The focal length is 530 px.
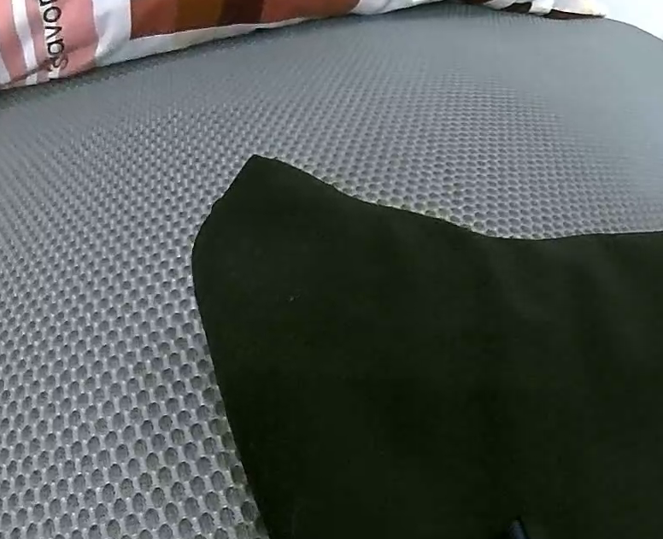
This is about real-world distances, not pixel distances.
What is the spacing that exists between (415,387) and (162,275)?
111 millimetres

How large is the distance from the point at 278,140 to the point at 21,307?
0.463 feet

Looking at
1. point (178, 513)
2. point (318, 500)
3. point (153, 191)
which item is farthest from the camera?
point (153, 191)

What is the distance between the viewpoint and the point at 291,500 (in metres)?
0.103

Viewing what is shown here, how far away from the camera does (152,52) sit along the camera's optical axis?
32.6 centimetres

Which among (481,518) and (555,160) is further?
(555,160)

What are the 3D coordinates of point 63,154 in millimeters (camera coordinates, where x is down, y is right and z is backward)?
(-67, -141, -250)

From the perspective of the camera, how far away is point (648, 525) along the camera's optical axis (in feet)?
0.352

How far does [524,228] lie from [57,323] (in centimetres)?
19.3

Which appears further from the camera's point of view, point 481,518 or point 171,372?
point 171,372

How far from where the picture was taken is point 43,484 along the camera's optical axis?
13.0 centimetres

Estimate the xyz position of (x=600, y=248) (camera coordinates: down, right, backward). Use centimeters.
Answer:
(-1.0, 8.9, -16.1)

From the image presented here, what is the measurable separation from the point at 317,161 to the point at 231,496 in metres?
0.160

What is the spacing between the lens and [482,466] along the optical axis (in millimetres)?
115

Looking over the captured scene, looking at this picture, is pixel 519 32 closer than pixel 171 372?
No

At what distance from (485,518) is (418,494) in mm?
18

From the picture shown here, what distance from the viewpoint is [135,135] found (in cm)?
26.0

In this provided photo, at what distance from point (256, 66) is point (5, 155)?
0.160m

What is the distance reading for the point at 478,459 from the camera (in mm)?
116

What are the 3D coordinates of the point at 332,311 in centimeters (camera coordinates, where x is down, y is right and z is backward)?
(1.0, 0.0, -12.6)

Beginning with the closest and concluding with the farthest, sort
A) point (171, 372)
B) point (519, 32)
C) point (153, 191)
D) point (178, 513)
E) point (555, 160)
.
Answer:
point (178, 513), point (171, 372), point (153, 191), point (555, 160), point (519, 32)

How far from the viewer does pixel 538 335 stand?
5.43 inches

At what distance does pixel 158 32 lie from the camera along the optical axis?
0.312m
